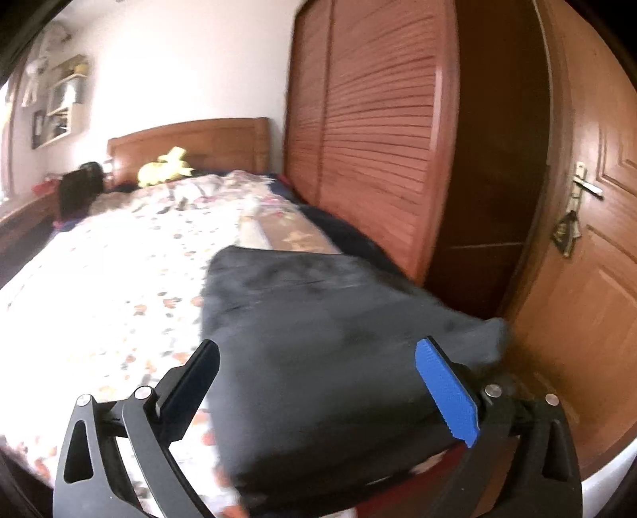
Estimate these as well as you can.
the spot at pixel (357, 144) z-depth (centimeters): 67.7
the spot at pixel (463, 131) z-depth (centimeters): 33.6
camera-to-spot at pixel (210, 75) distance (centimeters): 139.6
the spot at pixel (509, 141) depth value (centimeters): 37.4
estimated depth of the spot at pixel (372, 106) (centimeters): 56.4
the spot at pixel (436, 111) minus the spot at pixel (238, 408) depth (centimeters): 21.4
